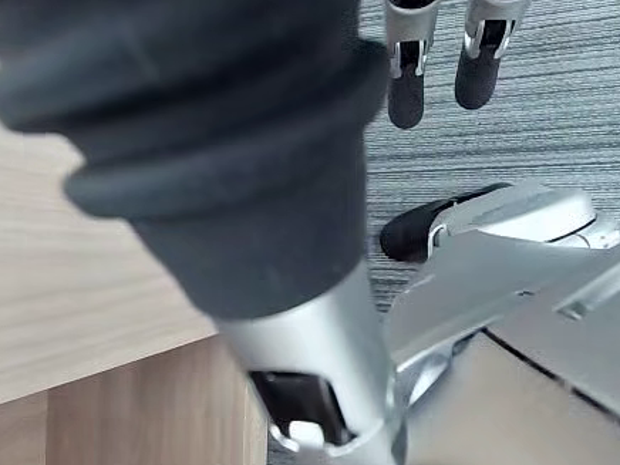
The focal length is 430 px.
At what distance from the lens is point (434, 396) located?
9.7 centimetres

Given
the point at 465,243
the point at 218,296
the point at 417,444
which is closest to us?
the point at 218,296

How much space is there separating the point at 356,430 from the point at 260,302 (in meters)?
0.030

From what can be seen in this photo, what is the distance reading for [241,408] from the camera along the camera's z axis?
585mm

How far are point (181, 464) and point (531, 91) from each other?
68.1 cm

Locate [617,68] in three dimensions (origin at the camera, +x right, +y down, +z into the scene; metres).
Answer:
(0.366, -0.195, 0.496)

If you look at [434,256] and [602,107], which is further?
[602,107]

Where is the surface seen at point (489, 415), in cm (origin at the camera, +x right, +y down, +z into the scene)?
(3.7, 3.7, 8.6)

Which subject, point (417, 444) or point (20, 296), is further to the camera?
point (20, 296)

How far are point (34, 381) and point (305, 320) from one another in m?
0.311

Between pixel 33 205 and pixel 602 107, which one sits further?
pixel 602 107

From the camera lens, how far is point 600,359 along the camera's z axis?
8.2 centimetres

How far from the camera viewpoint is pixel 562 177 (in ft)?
1.692

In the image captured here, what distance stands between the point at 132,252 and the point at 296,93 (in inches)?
14.40

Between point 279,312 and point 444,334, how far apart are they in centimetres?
6.9

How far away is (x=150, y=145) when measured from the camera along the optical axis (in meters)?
0.050

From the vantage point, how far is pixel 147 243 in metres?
0.061

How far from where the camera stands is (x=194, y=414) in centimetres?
60.6

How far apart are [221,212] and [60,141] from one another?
12.56 inches

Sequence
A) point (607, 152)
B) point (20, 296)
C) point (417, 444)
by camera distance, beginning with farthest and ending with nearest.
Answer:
point (607, 152) > point (20, 296) > point (417, 444)

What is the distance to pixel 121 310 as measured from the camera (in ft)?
1.209

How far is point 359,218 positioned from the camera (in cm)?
6.1

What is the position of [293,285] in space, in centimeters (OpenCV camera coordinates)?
(-0.2, 0.7, 6.1)
